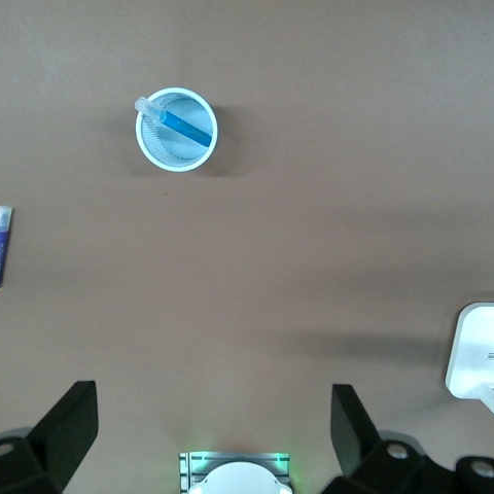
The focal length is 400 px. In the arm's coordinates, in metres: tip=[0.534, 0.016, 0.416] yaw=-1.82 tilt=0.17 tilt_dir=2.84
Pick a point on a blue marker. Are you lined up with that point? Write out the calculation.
Blue marker: pixel (182, 125)
Spot straight below the gripper: (235, 208)
Offset right in the image ≈ -0.060 m
Offset up in the image ≈ 0.113 m
Image right, in the arm's axes = (cos(yaw), sin(yaw)) = (cos(-1.82), sin(-1.82)) = (-0.247, -0.969)
Image up, in the arm's axes = (-sin(yaw), cos(yaw)) = (0.969, -0.247)
Move = offset right * image right + offset up * image up = -0.060 * (-0.247, -0.969) + 0.113 * (0.969, -0.247) = (0.124, 0.030) m
New position = tip + move = (0.534, 0.016) + (0.124, 0.030) = (0.658, 0.046) m
Distance to move = sqrt(0.124^2 + 0.030^2) = 0.128 m
Lined up (within 0.02 m)? 0.128 >= 0.02, so no
